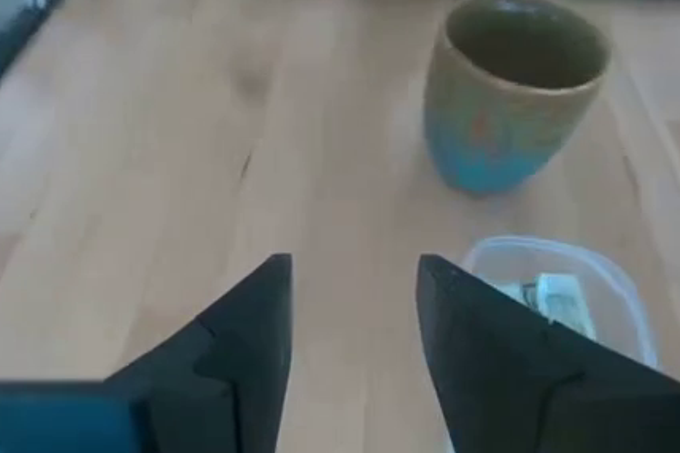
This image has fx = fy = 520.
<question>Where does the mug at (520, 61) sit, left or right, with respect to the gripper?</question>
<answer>right</answer>
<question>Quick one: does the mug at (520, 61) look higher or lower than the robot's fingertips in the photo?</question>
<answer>Higher.</answer>
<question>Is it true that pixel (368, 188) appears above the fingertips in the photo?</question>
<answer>Yep.</answer>
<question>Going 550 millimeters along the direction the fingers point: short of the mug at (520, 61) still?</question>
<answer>Nope.</answer>
